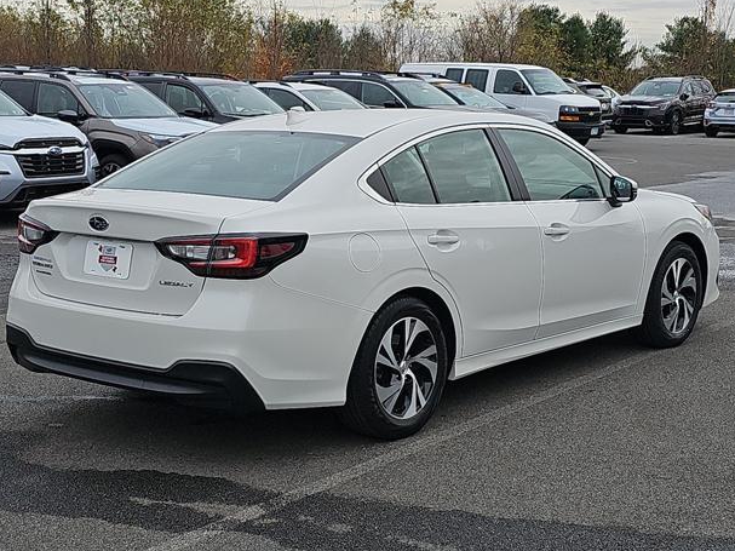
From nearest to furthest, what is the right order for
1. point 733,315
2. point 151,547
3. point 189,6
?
point 151,547 → point 733,315 → point 189,6

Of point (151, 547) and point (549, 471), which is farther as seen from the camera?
point (549, 471)

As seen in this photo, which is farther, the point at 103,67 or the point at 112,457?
the point at 103,67

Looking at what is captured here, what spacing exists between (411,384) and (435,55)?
37327 millimetres

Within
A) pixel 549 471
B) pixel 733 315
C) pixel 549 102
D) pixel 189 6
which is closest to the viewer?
pixel 549 471

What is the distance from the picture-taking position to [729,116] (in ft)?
116

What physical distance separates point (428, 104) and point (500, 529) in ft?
58.3

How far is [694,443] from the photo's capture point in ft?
18.4

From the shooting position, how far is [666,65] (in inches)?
2041

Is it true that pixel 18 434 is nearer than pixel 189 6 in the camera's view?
Yes

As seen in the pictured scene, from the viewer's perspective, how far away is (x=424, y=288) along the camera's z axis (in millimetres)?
5603

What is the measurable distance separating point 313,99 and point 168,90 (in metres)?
2.86

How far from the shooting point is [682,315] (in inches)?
302

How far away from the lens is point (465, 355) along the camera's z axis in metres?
5.95

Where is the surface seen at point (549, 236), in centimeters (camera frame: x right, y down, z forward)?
(96, -20, 638)

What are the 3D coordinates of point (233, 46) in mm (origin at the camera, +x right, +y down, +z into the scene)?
(-3632, -6184, 32596)

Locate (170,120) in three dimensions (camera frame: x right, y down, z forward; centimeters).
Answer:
(-258, -203, 1576)

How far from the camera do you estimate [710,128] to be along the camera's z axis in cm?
3579

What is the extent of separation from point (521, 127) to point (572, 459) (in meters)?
2.12

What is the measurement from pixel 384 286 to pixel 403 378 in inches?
19.1

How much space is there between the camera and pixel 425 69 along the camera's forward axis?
29026 millimetres

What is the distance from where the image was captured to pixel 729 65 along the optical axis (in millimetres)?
49081

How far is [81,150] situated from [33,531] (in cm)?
991
